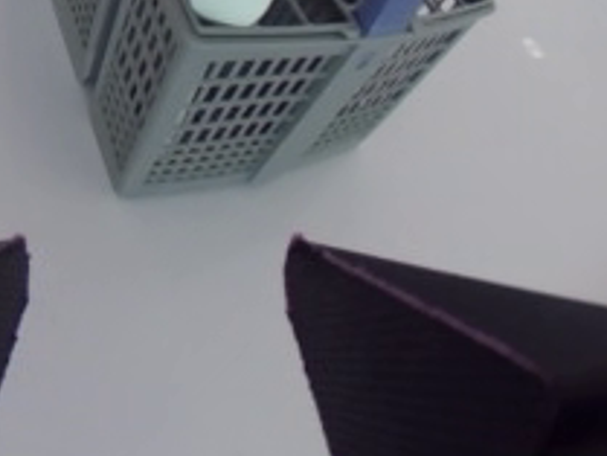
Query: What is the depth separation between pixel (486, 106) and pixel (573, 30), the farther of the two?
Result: 9.9 cm
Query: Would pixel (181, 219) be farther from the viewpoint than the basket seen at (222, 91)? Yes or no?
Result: yes
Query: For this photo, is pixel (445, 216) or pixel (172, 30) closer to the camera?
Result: pixel (172, 30)
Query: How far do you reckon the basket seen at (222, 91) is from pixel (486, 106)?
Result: 25.3 cm
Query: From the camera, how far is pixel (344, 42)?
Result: 21.9 cm
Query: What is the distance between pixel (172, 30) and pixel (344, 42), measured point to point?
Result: 5.9 cm
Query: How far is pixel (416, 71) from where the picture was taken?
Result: 29.5 cm
